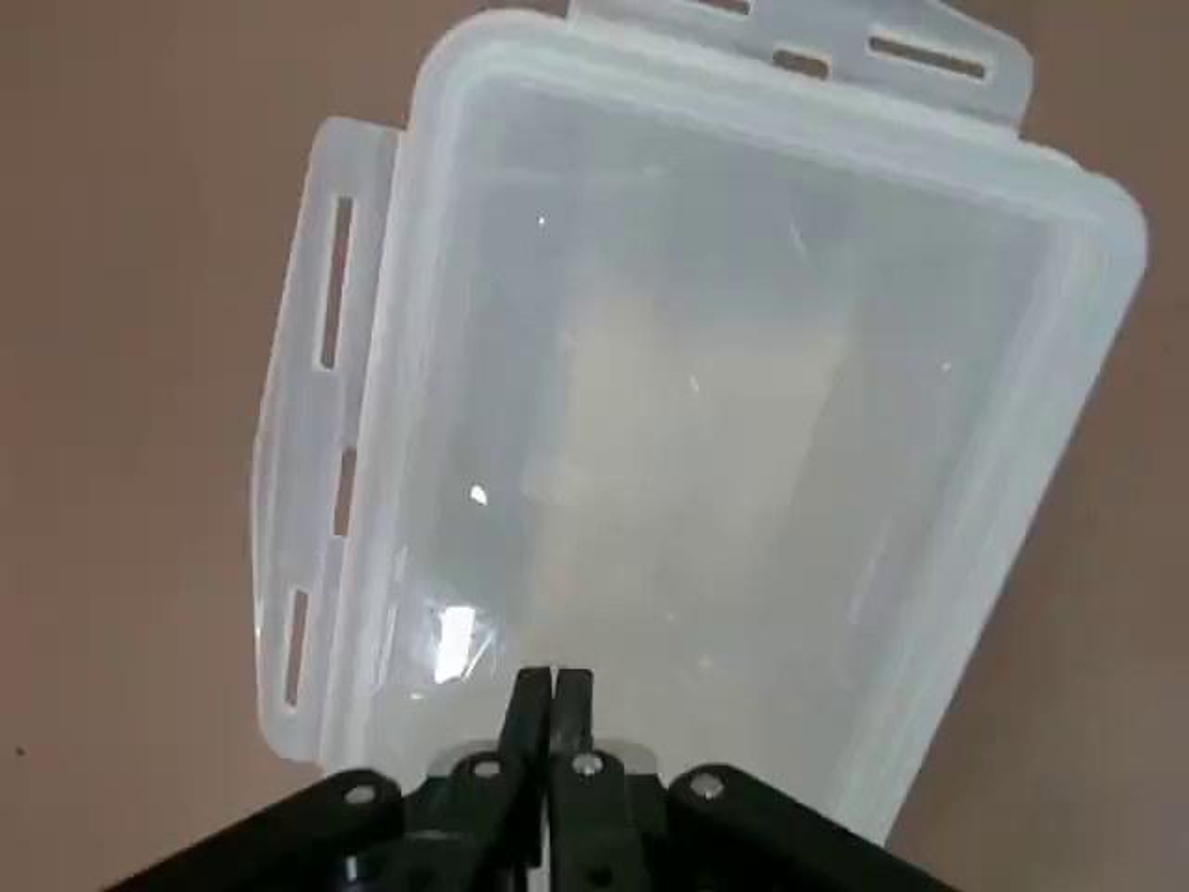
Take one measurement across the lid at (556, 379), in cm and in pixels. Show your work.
Actual span ≈ 28.2 cm
Endpoints: (276, 346), (1065, 440)
Span in the image = √((1065 - 276)² + (440 - 346)²) = 795 px
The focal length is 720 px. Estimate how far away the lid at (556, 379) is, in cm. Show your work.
Depth = focal length · actual span / span in the image = 720 · 28.2 / 795 = 25.5 cm
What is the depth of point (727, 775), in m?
0.10
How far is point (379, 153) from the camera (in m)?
0.25
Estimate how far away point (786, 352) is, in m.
0.25
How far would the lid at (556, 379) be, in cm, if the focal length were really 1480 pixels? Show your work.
Depth = focal length · actual span / span in the image = 1480 · 28.2 / 795 = 52.5 cm
